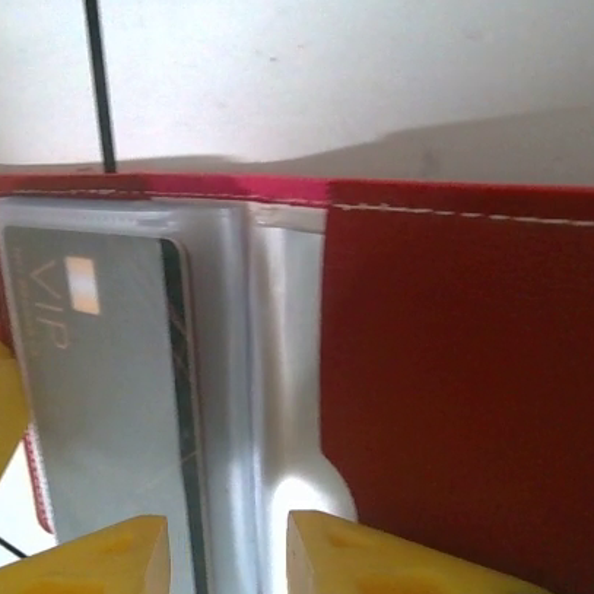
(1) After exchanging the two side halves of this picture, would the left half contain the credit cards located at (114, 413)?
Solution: No.
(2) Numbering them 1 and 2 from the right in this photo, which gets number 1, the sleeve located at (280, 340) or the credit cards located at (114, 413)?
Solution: The sleeve.
